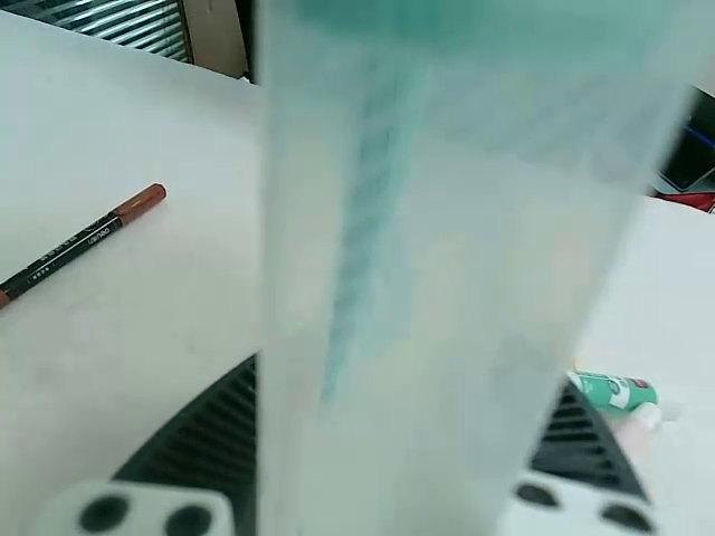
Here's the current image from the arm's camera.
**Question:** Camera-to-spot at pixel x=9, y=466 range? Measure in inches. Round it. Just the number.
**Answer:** 8

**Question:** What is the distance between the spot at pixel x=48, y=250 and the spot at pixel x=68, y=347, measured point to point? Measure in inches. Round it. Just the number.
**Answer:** 3

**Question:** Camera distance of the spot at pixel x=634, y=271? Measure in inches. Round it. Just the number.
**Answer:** 14

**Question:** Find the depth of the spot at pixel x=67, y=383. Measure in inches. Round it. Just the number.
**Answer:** 9

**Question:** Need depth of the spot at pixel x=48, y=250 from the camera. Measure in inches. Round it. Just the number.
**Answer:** 11

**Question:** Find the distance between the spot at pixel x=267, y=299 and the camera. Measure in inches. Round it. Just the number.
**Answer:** 11

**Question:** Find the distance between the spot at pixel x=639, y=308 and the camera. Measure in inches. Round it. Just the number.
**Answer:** 13

